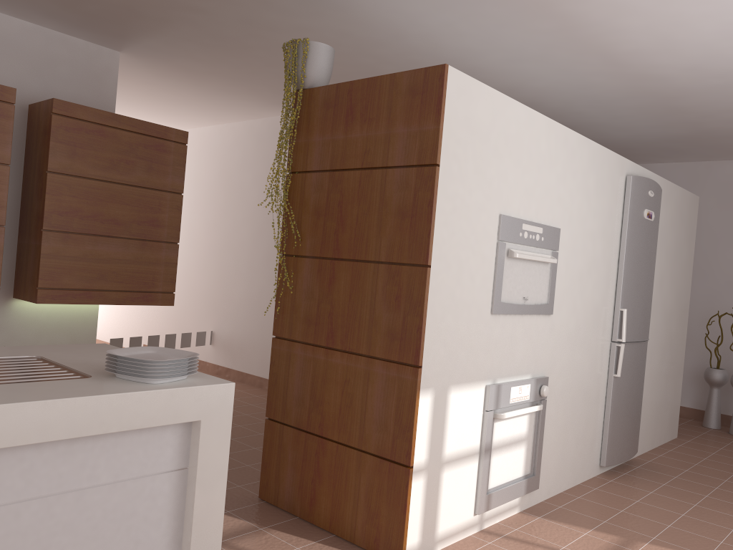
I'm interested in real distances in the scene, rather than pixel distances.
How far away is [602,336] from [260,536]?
2.36 m

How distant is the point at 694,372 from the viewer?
615 centimetres

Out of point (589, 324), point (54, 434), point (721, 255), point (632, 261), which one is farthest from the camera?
point (721, 255)

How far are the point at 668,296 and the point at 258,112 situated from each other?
3.78m

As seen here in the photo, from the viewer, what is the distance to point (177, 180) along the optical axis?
4.32m

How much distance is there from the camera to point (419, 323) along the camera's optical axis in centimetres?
252

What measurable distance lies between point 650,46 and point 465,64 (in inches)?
42.0

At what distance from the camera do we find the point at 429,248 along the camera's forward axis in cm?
250

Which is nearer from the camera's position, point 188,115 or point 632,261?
point 632,261

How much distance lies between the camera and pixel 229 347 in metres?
6.14

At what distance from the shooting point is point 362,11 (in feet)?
10.8

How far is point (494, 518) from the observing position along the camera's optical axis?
305cm

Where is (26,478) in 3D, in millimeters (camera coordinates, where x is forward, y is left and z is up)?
(1495, 801, -478)

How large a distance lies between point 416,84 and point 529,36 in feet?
3.96

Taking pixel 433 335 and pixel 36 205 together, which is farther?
pixel 36 205

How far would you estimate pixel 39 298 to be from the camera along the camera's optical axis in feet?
12.1

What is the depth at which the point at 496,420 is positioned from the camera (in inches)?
117

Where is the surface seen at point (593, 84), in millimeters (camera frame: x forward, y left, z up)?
(4157, -1484, 1245)

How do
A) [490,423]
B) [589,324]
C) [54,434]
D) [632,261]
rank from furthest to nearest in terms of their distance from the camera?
[632,261]
[589,324]
[490,423]
[54,434]

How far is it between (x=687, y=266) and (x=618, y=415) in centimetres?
176

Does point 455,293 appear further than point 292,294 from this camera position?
No

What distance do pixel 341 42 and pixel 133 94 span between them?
256cm

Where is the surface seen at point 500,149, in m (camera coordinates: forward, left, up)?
(2.85, -0.60, 0.56)
